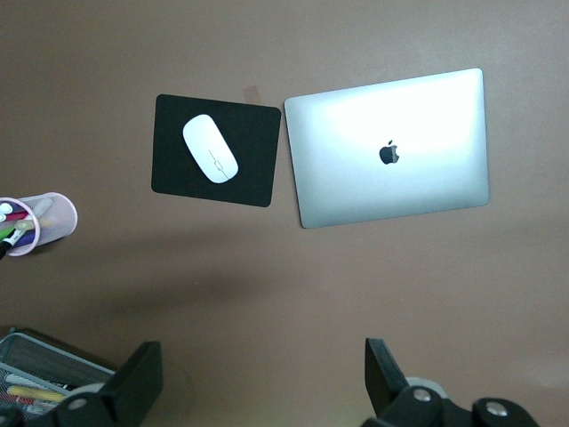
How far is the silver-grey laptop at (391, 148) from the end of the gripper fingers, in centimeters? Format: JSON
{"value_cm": 45.0}
